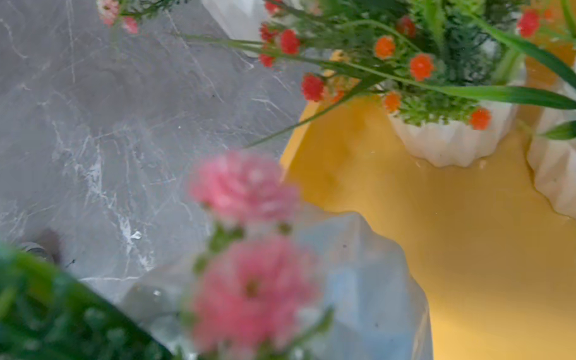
- excess range of the spot at (60, 254) relative to the spot at (521, 281): 14.5 cm
- the spot at (93, 48) camera range: 44.6 cm
- nearest to cam (the spot at (204, 129)|the spot at (370, 208)): the spot at (370, 208)
- 3D distance between the spot at (60, 254) and the spot at (204, 129): 14.3 cm
- the spot at (268, 129) z-depth: 35.2 cm
